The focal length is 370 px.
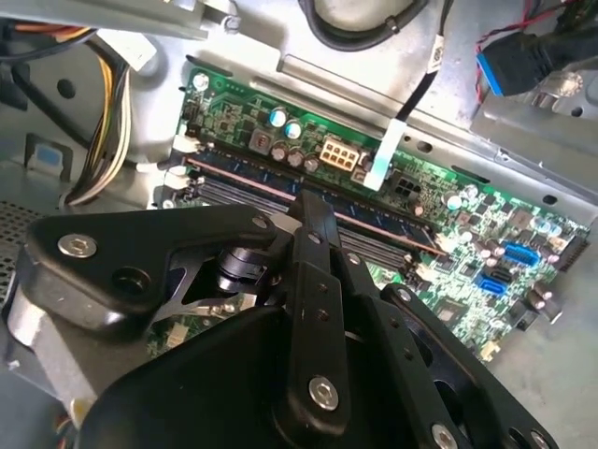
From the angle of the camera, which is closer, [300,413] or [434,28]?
[300,413]

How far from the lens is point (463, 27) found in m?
0.18

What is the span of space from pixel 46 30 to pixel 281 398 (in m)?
0.17

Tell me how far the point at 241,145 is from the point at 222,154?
1.2 centimetres

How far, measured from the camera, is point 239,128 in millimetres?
197

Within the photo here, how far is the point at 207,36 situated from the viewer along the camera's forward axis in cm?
17.8

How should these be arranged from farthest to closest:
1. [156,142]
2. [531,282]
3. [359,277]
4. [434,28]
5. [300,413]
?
[531,282] → [156,142] → [434,28] → [359,277] → [300,413]

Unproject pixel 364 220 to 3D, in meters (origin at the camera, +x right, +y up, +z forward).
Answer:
(0.034, 0.002, 0.188)

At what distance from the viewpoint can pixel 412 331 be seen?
0.11m

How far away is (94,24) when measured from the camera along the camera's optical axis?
0.287 ft

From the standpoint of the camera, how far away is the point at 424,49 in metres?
0.19

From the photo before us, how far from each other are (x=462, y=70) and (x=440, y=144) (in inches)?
1.55

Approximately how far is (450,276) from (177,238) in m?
0.20

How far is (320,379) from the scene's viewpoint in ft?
0.21

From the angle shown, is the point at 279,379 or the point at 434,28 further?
the point at 434,28

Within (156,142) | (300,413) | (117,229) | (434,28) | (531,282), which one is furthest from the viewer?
(531,282)

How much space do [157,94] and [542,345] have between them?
27.1 cm

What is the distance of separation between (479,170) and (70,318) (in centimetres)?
21.3

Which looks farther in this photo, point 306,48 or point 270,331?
point 306,48

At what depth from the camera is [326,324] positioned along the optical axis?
80 millimetres

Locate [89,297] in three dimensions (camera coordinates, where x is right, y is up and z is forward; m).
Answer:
(-0.036, -0.013, 0.063)

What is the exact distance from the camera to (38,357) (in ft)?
0.22

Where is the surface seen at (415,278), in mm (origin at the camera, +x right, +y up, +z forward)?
(69, -32, 216)
